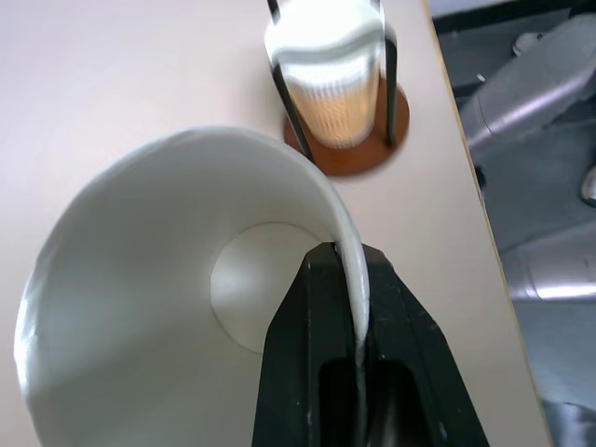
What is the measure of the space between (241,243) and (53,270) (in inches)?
2.74

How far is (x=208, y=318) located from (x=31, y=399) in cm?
6.5

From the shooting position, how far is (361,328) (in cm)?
6.2

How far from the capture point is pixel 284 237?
138mm

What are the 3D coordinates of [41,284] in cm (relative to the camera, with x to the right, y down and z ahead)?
(-5.4, 1.3, 7.7)

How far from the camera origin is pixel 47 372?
7.6 centimetres

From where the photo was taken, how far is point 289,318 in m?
0.064

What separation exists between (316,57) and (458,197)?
0.471 ft

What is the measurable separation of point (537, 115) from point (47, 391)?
0.514m

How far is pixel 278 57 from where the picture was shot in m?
0.198

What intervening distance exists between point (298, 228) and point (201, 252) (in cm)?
3.6

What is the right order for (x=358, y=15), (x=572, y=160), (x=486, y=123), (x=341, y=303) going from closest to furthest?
(x=341, y=303) < (x=358, y=15) < (x=486, y=123) < (x=572, y=160)

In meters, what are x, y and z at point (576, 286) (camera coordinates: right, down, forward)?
(0.305, 0.067, 0.397)

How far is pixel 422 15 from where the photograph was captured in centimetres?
31.0

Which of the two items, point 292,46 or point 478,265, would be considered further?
point 478,265

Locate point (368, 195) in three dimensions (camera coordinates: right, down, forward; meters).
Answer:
(0.052, -0.023, 0.276)

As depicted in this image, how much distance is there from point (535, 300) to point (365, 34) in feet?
1.360

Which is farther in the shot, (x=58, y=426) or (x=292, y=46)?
(x=292, y=46)

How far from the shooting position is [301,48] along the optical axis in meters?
0.194

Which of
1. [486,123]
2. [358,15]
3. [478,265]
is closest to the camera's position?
[358,15]

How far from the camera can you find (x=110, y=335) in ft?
0.301

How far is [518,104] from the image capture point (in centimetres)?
43.5

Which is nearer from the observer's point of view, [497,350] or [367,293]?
[367,293]
